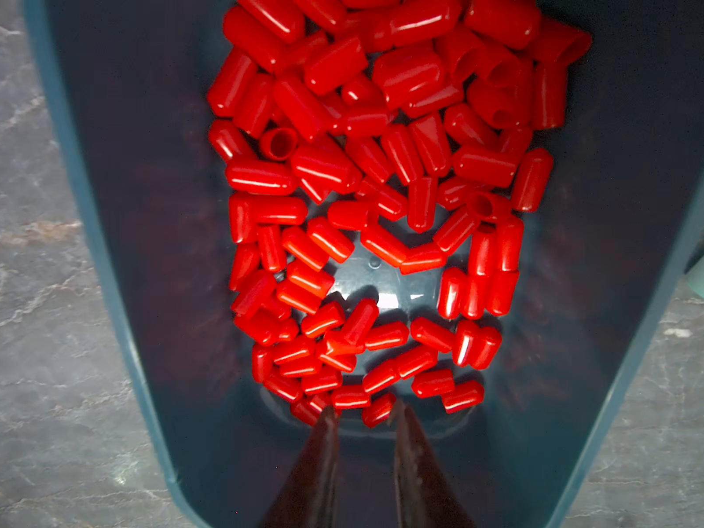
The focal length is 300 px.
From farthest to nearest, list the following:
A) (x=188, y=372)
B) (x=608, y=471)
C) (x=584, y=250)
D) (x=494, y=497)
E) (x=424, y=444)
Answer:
1. (x=608, y=471)
2. (x=494, y=497)
3. (x=188, y=372)
4. (x=584, y=250)
5. (x=424, y=444)

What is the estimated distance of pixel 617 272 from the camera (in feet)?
0.299

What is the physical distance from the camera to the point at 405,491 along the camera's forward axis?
0.072 metres

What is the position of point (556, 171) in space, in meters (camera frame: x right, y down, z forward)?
(0.084, -0.035, 0.117)

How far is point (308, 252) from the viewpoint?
0.463ft

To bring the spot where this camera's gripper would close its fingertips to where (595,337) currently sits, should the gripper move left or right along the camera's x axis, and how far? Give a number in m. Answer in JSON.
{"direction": "right", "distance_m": 0.079}

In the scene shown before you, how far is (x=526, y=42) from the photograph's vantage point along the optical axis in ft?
0.319

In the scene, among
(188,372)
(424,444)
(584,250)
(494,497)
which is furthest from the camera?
(494,497)

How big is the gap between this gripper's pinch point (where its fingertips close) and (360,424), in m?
0.101

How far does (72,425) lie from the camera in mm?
224

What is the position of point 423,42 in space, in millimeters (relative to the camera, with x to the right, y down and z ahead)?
(26, -76, 106)

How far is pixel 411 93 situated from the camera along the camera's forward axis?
0.349ft

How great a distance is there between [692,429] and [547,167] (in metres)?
0.201

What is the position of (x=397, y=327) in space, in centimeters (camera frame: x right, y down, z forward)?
(2.5, 3.1, 15.8)

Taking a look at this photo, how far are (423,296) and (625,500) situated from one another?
22.1cm

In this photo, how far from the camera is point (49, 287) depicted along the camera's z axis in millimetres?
178

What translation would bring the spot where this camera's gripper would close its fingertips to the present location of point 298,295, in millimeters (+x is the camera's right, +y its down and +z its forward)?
(-31, -34, 54)

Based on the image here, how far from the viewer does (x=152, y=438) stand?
0.387 ft

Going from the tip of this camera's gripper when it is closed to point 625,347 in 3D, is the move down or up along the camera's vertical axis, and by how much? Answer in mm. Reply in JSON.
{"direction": "up", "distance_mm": 25}

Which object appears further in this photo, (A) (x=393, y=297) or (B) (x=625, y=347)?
(A) (x=393, y=297)

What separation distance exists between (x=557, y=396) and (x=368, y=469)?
11.2 cm

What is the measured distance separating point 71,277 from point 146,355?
11.3 cm

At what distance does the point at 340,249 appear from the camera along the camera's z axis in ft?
0.459

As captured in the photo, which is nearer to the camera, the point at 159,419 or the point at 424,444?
the point at 424,444

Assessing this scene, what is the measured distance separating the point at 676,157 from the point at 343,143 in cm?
10.6

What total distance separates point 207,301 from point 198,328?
1.1 cm

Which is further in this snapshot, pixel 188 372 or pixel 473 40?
pixel 188 372
